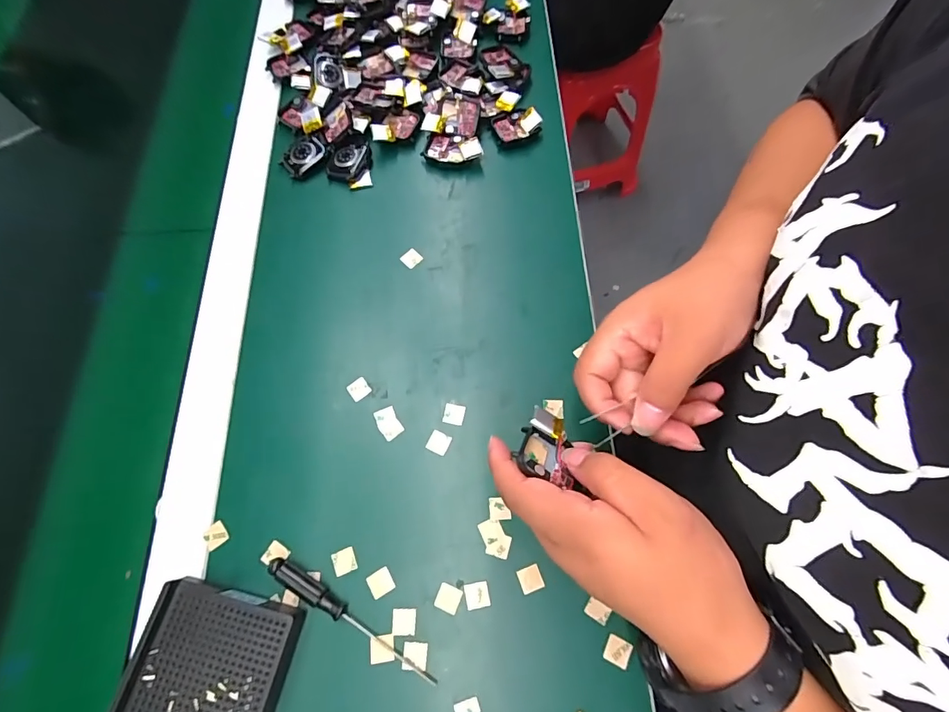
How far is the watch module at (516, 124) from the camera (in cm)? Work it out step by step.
Edges: (494, 134), (542, 118)
True size parallel to the image plane ≈ 5.1 cm
Size in pixels = √((542 - 494)² + (134 - 118)²) = 51 px
Focal length ≈ 440 px
Distance = focal length · true size / size in pixels = 440 · 5.1 / 51 = 44.0 cm
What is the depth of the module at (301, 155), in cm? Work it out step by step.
Edges: (286, 170), (321, 140)
True size parallel to the image plane ≈ 4.5 cm
Size in pixels = √((321 - 286)² + (170 - 140)²) = 46 px
Distance = focal length · true size / size in pixels = 440 · 4.5 / 46 = 43.0 cm
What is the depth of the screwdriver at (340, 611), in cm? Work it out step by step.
Edges: (270, 560), (436, 683)
True size parallel to the image plane ≈ 13.7 cm
Size in pixels = √((436 - 270)² + (683 - 560)²) = 207 px
Distance = focal length · true size / size in pixels = 440 · 13.7 / 207 = 29.1 cm
